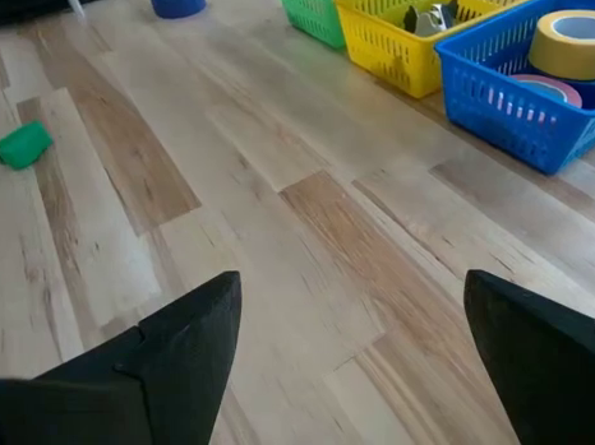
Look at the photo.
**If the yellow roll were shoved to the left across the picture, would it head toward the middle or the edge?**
the middle

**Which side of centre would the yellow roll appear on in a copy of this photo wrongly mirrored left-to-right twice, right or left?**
right

